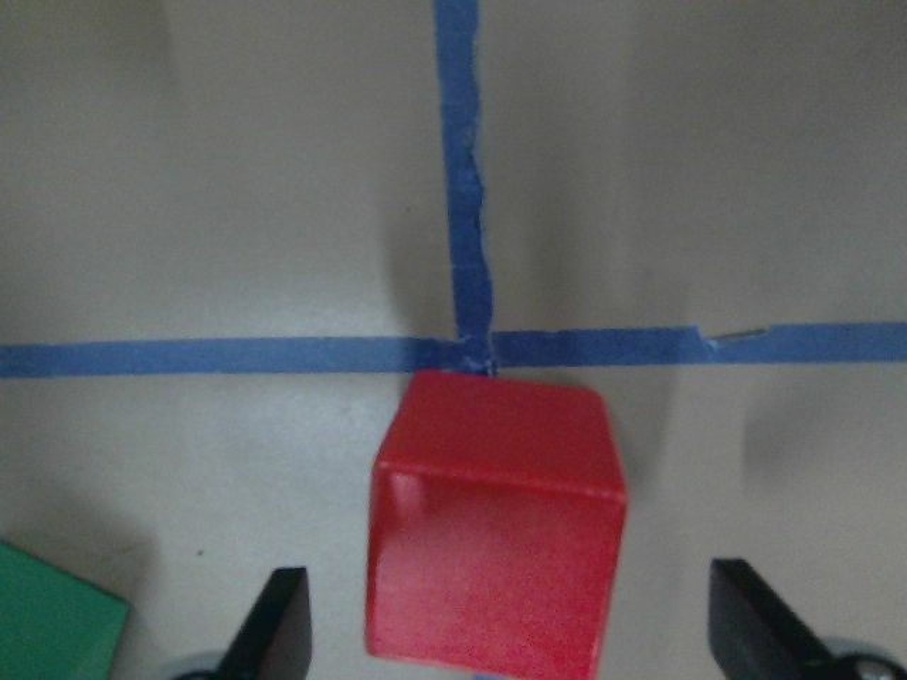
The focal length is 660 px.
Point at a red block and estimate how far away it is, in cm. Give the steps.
Pixel: (499, 495)
Edges: (371, 512), (620, 541)
Apparent size = √((620 − 371)² + (541 − 512)²) = 251 px
Physical size ≈ 4.7 cm
Distance = focal length × physical size / apparent size = 660 × 4.7 / 251 = 12.4 cm
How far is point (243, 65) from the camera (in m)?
0.154
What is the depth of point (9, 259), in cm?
18.1
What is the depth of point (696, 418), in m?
0.165
